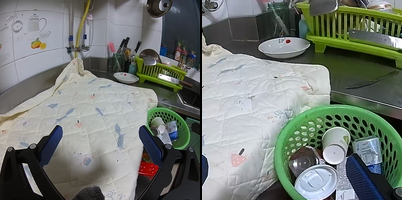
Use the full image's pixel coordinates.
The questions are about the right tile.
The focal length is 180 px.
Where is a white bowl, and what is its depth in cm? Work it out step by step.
Position in the image: (284, 47)
Edges: (259, 50), (310, 45)
Size in pixels = √((310 - 259)² + (50 - 45)²) = 51 px
Real size ≈ 18.4 cm
Distance from the camera = focal length × real size / size in pixels = 180 × 18.4 / 51 = 64.9 cm
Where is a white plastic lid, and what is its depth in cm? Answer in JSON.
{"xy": [315, 183], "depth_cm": 33.1}
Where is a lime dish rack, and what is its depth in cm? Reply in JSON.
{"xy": [363, 30], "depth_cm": 46.1}
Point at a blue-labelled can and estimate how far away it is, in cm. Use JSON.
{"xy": [368, 150], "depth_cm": 34.0}
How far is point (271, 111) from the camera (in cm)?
36.7
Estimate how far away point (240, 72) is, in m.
0.524
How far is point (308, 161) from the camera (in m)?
0.358
